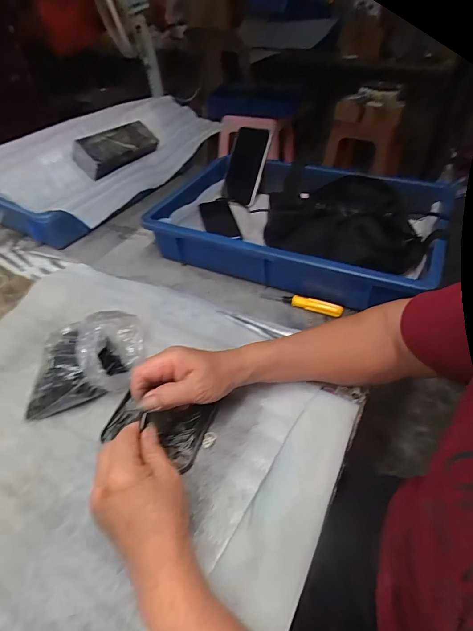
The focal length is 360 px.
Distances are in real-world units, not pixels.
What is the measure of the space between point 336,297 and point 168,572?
37.2 centimetres

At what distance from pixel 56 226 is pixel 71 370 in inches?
12.26

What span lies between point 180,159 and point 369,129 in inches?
47.15

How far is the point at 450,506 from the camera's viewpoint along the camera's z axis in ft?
0.866

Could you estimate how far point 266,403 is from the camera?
0.389 metres

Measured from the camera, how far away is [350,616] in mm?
521

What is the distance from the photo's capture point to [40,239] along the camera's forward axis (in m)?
0.634

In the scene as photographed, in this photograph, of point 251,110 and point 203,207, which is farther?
point 251,110

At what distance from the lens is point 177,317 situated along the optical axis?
48.4 centimetres

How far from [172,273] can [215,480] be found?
33.8 centimetres

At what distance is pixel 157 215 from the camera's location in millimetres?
566

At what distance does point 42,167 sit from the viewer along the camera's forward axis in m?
0.623

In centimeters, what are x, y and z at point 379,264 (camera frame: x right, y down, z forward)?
(20.3, -7.3, 50.9)

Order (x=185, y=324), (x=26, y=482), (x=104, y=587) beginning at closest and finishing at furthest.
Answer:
(x=104, y=587) < (x=26, y=482) < (x=185, y=324)

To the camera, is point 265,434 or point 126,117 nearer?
point 265,434

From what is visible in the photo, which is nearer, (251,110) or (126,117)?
(126,117)

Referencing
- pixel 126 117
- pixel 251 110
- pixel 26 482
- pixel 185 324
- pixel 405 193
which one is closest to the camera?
pixel 26 482

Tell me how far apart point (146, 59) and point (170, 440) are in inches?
83.62

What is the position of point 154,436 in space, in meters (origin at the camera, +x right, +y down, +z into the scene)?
(-0.073, 0.108, 0.320)

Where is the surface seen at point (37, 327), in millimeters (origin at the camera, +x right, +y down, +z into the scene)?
(-272, 16, 488)

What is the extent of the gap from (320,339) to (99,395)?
255 mm

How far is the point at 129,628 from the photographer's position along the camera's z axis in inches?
10.33

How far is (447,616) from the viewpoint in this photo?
24.3 cm
